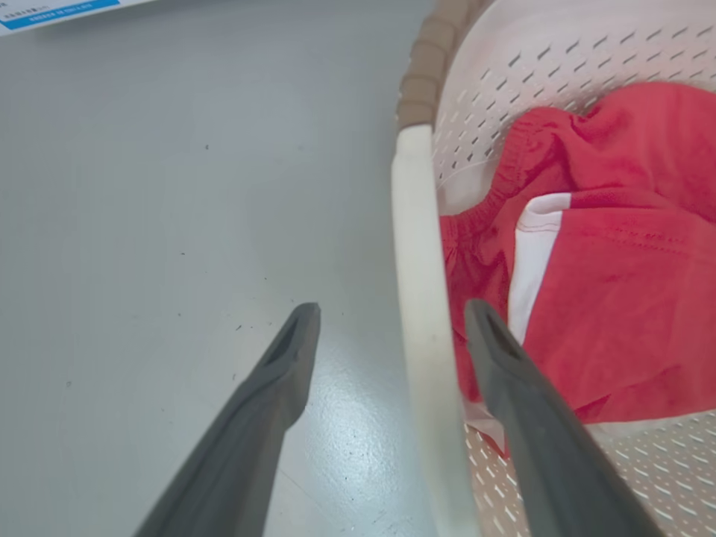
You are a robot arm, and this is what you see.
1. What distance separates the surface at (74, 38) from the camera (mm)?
Somewhere near 237 millimeters.
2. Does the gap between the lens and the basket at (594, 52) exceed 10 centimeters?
yes
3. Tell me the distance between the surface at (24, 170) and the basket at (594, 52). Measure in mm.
About 326 millimeters, straight-line.
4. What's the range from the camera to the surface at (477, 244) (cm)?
Estimated at 19.0 centimeters.
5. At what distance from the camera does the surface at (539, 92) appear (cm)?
The camera is 15.7 centimeters from the surface at (539, 92).
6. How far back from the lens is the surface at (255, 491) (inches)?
2.7 inches, roughly.
